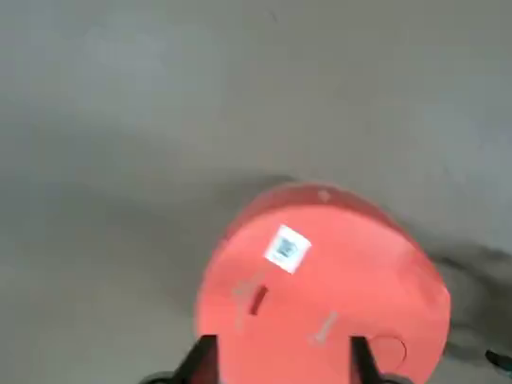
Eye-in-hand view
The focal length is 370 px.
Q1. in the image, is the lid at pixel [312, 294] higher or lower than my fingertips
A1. higher

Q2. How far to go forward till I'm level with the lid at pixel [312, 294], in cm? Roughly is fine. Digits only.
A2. 10

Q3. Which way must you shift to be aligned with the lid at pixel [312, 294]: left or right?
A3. right

